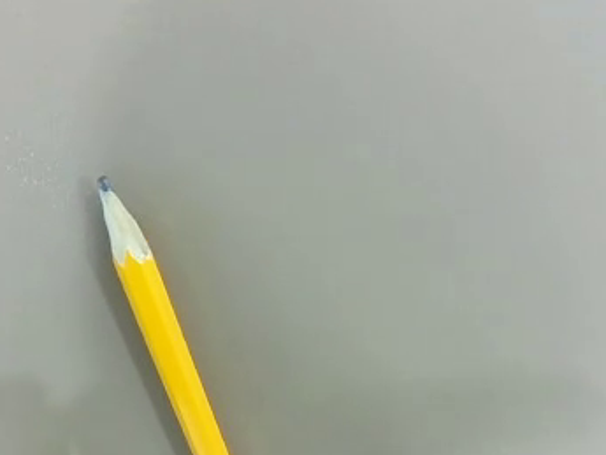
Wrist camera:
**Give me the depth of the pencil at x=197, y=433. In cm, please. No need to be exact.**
About 13 cm

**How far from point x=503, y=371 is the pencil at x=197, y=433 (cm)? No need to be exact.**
About 7 cm

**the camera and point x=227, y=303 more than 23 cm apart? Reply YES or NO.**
NO

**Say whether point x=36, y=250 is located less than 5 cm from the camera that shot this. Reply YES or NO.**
NO

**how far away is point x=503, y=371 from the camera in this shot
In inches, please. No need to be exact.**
About 6 in

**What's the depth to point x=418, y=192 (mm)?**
About 129 mm

